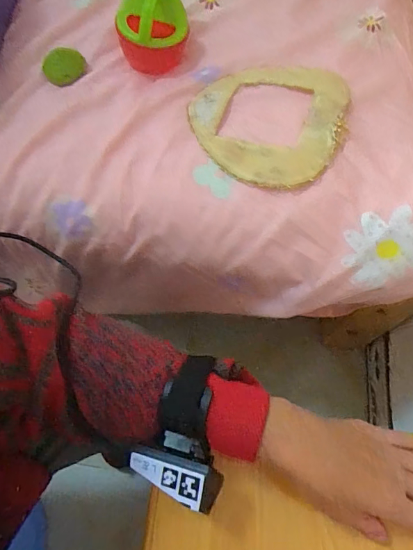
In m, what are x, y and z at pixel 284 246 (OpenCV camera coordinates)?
(0.077, -0.028, 0.395)

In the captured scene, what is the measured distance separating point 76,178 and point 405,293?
1.221 feet

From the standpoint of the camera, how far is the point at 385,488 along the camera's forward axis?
27.8cm

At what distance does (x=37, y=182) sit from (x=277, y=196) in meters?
0.24

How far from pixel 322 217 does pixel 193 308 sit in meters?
0.21

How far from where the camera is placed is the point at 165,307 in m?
0.53

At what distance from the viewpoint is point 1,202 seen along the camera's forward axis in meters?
0.42

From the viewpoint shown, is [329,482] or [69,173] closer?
[329,482]

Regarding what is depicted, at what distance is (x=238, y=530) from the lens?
326mm

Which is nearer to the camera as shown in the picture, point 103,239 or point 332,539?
point 332,539

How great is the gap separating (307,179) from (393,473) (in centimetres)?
25.8

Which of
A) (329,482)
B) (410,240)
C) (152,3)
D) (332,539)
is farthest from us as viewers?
(152,3)

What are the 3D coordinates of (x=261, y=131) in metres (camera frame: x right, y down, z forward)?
(0.058, -0.149, 0.420)

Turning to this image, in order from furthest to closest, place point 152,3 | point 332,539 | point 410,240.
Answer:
point 152,3
point 410,240
point 332,539

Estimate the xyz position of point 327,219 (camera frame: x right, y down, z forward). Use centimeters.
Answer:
(11.5, -5.3, 38.6)

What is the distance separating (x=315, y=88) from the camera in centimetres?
43.3

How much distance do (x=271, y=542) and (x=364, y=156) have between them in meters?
0.35

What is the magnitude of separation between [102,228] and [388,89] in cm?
34.5

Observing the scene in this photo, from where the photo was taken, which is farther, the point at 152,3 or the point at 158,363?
the point at 152,3

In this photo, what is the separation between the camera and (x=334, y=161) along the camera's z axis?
39.2 cm

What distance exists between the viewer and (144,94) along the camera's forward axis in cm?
46.1

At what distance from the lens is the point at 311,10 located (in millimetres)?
512

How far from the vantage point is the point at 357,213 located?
385mm
